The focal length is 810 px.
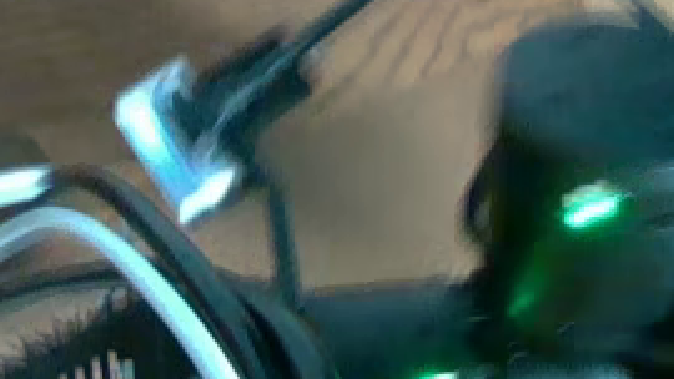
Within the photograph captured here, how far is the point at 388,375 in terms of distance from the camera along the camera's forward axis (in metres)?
0.204

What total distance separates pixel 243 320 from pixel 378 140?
451 millimetres

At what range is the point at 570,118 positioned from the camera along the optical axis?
162mm

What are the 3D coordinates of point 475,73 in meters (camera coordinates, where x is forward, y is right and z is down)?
(0.668, 0.114, -0.095)

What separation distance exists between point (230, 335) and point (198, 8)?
381 mm

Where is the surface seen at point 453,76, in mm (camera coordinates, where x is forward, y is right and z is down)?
(640, 91, -89)

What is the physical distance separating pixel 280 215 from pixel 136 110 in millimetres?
230

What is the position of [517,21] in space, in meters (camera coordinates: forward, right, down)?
(0.753, 0.167, -0.155)

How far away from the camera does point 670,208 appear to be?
15.7 cm

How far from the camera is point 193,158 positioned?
8.63 inches

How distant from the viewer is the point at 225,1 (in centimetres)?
47.1

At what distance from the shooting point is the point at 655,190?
0.504 ft

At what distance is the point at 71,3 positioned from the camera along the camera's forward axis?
1.283 ft

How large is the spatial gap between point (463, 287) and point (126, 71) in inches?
9.71

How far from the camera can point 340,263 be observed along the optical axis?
48.9 cm

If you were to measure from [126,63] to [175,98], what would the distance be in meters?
0.199

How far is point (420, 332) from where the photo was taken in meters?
0.210
